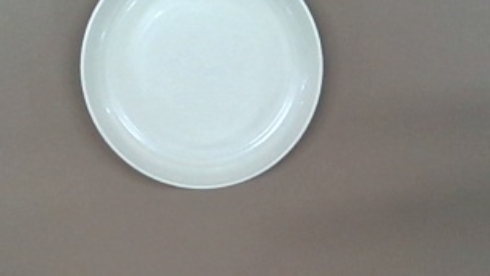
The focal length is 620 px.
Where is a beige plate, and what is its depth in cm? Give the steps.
Pixel: (202, 65)
Opposite edges: (80, 67), (322, 67)
Span in the image = 322 - 80 = 242 px
Real span ~ 20.0 cm
Distance from the camera = focal length * real span / span in the image = 620 * 20.0 / 242 = 51.2 cm
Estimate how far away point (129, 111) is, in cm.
53.0
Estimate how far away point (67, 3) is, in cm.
50.7
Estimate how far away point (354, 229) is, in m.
0.574
